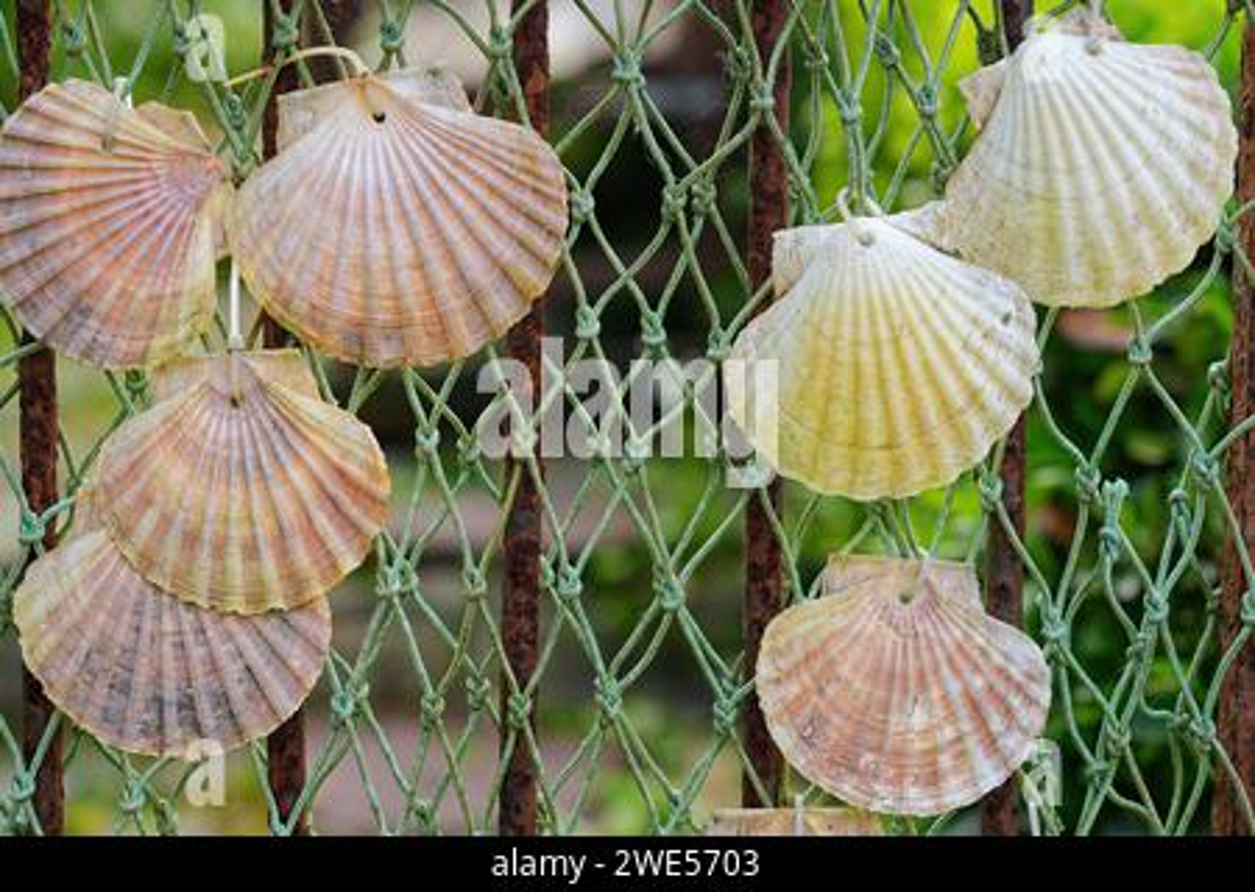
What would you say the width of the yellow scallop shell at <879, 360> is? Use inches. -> About 4.4 inches, judging by the image.
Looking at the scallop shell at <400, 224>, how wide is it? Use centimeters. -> I'd estimate 11.8 centimeters.
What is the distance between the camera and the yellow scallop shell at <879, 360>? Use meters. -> Maybe 1.140 meters.
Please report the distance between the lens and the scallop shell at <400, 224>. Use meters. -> Approximately 1.131 meters.
